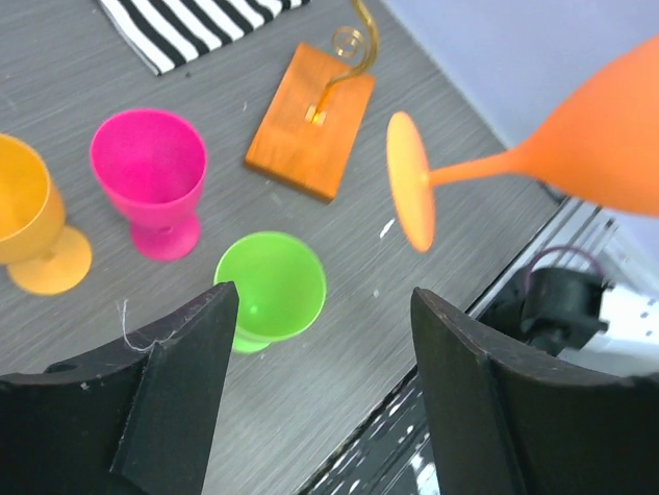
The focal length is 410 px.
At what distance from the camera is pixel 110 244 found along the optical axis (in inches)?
17.10

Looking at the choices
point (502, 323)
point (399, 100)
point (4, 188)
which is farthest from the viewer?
point (399, 100)

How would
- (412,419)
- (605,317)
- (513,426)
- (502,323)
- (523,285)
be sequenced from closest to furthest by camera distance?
1. (513,426)
2. (605,317)
3. (412,419)
4. (502,323)
5. (523,285)

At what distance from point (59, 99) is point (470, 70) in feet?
2.036

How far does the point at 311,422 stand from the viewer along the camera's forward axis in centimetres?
44.0

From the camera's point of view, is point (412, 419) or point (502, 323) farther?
point (502, 323)

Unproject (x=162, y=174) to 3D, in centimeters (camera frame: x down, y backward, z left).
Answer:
(-6.8, -37.8, 15.5)

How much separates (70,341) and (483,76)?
2.334 ft

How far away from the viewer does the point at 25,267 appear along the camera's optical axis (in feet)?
1.318

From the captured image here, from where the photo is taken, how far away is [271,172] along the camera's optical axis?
19.69 inches

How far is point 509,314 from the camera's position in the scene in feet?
1.635

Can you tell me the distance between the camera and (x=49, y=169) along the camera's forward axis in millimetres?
439

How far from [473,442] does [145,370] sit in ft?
0.227

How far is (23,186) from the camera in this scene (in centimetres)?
31.8

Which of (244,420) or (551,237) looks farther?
(551,237)

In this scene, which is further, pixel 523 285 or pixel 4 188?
pixel 523 285

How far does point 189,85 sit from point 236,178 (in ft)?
0.460

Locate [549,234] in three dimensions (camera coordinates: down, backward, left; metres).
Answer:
(-0.019, -0.626, -0.340)

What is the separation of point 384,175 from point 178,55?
0.312 m

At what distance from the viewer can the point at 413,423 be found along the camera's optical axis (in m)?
0.471

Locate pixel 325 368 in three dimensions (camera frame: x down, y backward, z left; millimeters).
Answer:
(137, -462, 5)

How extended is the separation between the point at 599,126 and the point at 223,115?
0.453m

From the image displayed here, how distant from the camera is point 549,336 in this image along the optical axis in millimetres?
423
